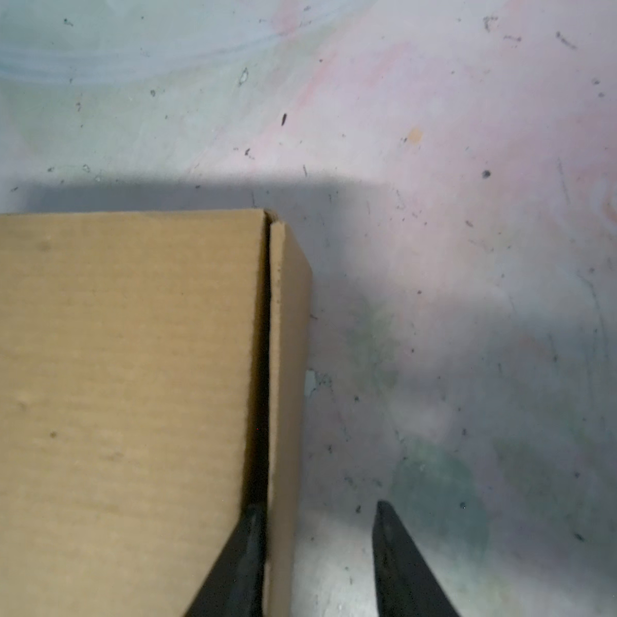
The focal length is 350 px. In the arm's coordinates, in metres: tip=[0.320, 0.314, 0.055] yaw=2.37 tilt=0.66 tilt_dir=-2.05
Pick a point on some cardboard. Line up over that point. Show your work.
Cardboard: at (62, 420)
Where the gripper would land: (333, 481)
Error right in the image ≈ -0.073 m
Error up in the image ≈ 0.024 m
Image right, in the arm's axes = (cos(yaw), sin(yaw)) = (cos(2.37), sin(2.37)) = (-0.717, 0.697)
Image up, in the arm's axes = (-sin(yaw), cos(yaw)) = (-0.697, -0.717)
Move = error right × image right + error up × image up = -0.073 × (-0.717, 0.697) + 0.024 × (-0.697, -0.717) = (0.036, -0.068) m
Goal = tip + move = (0.320, 0.314) + (0.036, -0.068) = (0.356, 0.246) m
Length of the move = √(0.036² + (-0.068)²) = 0.077 m
Lined up to begin with (within 0.02 m)? 0.077 ≥ 0.02, so no
